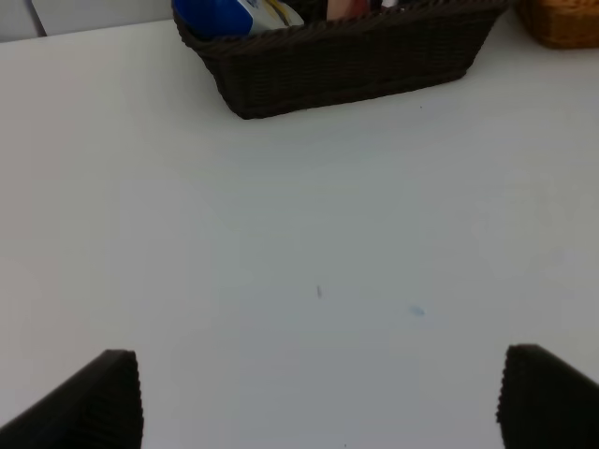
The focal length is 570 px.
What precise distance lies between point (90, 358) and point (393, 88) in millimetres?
352

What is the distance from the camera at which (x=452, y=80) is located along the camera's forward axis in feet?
1.81

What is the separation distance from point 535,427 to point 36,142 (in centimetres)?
51.1

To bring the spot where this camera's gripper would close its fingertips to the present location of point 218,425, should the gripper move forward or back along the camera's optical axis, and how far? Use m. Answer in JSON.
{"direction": "forward", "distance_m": 0.246}

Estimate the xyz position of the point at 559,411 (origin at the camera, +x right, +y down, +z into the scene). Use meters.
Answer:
(0.043, 0.031, 0.098)

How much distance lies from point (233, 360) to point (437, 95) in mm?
318

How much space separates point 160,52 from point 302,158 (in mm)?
206

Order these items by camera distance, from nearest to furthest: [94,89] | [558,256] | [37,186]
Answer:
[558,256]
[37,186]
[94,89]

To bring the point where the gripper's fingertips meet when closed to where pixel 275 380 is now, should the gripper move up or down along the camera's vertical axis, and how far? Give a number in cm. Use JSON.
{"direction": "down", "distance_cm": 7.3}

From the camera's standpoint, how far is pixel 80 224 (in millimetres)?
463

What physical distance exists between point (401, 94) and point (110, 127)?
27.4cm

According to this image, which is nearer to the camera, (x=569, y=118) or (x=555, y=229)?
(x=555, y=229)

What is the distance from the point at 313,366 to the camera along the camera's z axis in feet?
1.28

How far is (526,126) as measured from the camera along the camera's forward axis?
0.52 m

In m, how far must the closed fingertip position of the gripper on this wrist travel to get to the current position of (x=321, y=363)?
0.28

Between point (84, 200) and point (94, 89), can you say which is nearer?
point (84, 200)

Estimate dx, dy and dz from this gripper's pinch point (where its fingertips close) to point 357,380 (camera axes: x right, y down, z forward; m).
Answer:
(0.033, 0.073, 0.262)

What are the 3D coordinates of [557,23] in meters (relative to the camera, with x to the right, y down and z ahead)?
(0.238, -0.193, 0.540)

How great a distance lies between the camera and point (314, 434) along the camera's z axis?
36.5 cm

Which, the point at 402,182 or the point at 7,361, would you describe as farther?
the point at 402,182

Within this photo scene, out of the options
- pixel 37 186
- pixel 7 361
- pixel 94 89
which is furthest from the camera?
pixel 94 89

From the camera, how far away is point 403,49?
49.6 centimetres

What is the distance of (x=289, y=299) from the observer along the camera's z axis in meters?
0.42

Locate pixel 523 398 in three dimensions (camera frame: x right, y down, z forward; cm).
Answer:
(4.2, 3.3, 11.1)

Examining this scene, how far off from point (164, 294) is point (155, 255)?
0.04 metres

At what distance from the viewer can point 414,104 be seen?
1.766 ft

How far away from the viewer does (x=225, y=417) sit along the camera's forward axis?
1.221ft
